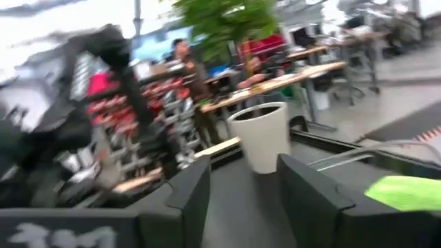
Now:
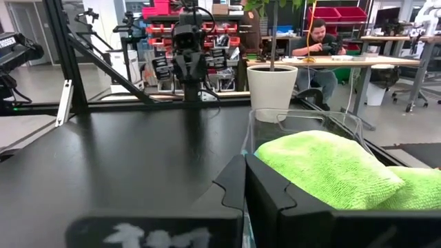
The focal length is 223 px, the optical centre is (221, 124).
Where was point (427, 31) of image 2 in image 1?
[337, 38]
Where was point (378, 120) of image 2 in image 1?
[334, 120]
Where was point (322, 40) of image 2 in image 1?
[260, 68]
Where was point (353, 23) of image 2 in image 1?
[276, 47]
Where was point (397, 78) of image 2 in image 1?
[330, 80]
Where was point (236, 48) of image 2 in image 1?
[187, 99]
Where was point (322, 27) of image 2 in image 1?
[254, 58]
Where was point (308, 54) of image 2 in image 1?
[253, 83]
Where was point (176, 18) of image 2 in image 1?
[117, 90]
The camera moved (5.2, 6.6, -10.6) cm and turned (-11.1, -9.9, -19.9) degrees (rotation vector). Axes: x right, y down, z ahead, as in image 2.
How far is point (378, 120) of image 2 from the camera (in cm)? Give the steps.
In image 1: (334, 120)
Lens distortion: small
Corrected for the turn = (334, 120) rotated by (11.1, 9.9, 19.9) degrees = (389, 125)
Parallax in x = 389 - 378 = 11 px
Pixels from centre = 389 - 221 = 168 px
Depth = (focal length · move right - pixels from centre · move ahead) / parallax = (223 · 5.2 - 168 · (-10.6)) / 11 = (1159.6 - (-1780.8)) / 11 = 2940.4 / 11 = 267.3 cm
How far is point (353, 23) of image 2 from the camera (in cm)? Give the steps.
In image 1: (276, 47)
Lens distortion: small
Corrected for the turn = (276, 47) rotated by (11.1, 9.9, 19.9) degrees = (361, 23)
Parallax in x = 361 - 353 = 8 px, too small to triangulate
Depth by eye ≈ 346.9 cm
